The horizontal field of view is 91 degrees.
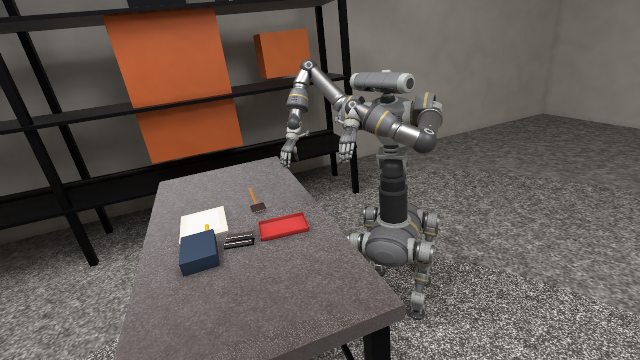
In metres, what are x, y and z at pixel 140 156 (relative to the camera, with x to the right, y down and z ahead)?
(-2.027, -0.265, 3.588)

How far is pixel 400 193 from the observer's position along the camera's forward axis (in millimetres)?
1733

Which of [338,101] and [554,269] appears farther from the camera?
[554,269]

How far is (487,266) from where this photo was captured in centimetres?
226.5

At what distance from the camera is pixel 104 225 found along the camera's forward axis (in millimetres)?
3296

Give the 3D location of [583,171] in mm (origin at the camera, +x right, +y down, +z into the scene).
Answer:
(2850, -92, 3437)

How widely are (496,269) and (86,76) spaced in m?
4.045

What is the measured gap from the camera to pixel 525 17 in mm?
4814

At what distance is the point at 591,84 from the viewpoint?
190.52 inches

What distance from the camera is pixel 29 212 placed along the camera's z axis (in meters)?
2.641

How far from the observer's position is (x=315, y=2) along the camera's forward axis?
2.997m

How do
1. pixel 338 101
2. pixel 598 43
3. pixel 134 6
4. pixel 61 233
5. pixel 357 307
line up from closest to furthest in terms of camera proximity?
pixel 357 307 < pixel 338 101 < pixel 134 6 < pixel 61 233 < pixel 598 43

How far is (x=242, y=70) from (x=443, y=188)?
8.584 feet

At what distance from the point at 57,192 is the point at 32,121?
1.841ft

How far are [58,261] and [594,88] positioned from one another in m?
7.173

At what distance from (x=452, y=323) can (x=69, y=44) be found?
400.4 cm

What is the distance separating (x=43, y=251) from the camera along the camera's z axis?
10.332ft

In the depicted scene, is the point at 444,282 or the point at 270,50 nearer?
the point at 444,282

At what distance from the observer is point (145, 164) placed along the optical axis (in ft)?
11.925

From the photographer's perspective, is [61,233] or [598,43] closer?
[61,233]

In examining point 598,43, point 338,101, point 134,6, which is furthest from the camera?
point 598,43

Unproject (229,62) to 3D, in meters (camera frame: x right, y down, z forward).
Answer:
(-1.021, -1.325, 3.585)

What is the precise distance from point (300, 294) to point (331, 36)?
139.48 inches
